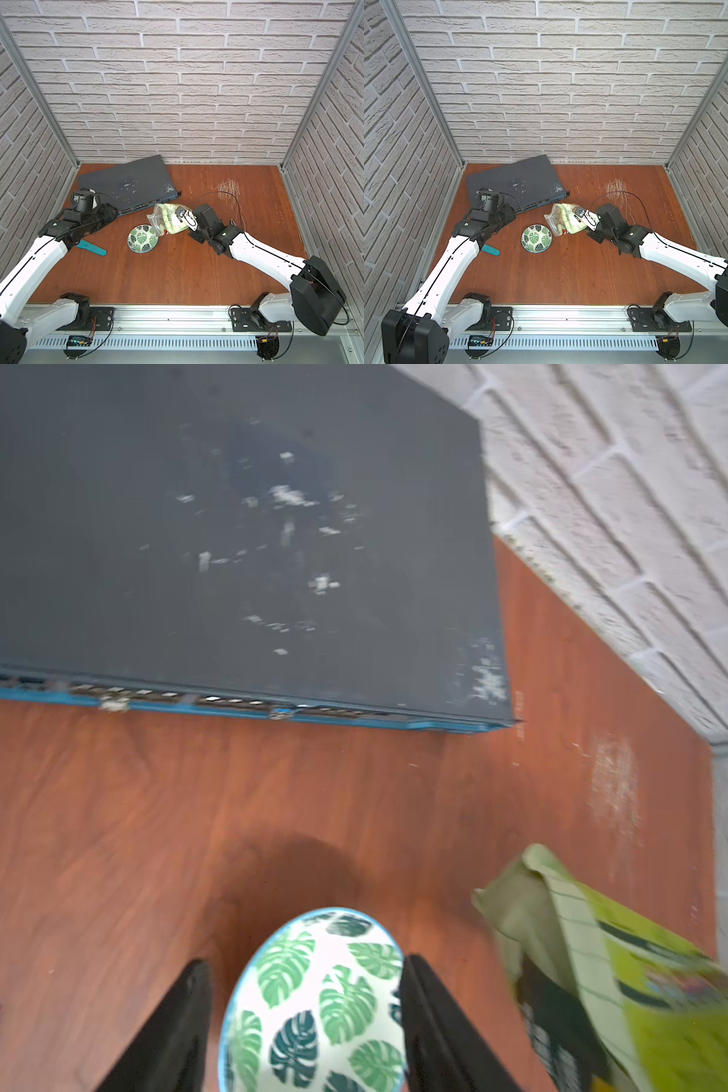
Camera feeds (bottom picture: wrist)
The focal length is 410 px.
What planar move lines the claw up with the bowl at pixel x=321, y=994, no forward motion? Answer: Shift it 0.8 cm to the right and 17.6 cm down.
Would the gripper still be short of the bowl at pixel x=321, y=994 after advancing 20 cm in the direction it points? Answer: No
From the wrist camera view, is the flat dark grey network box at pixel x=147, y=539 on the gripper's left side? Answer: Yes
